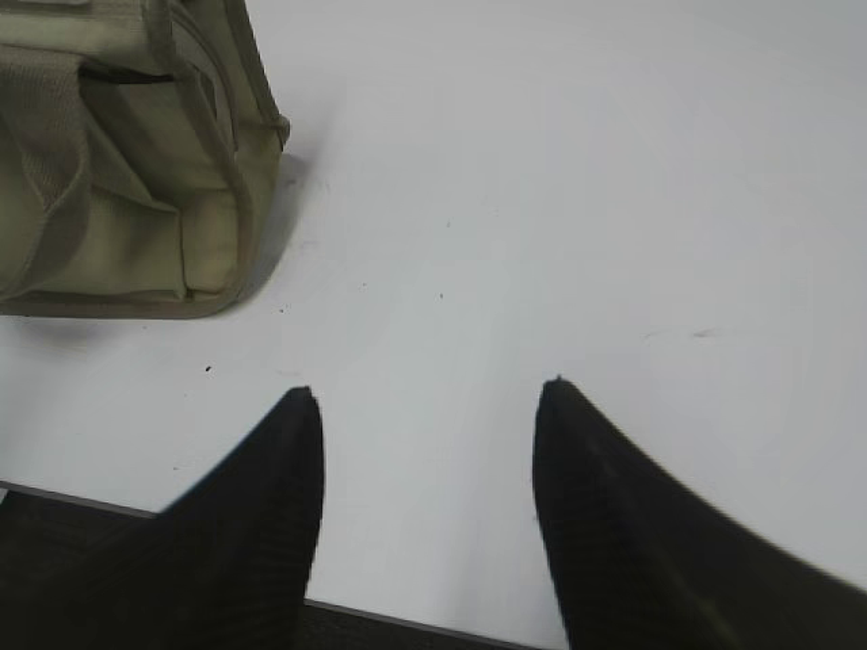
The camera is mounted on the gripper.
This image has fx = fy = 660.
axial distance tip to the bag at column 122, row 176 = 24 centimeters
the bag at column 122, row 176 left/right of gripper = Left
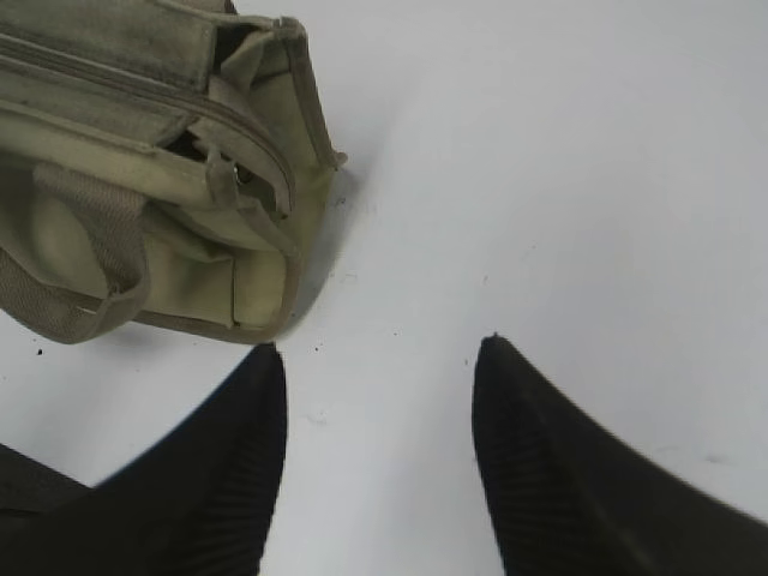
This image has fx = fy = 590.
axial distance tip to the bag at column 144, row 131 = 15 centimeters
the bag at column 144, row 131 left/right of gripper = Left
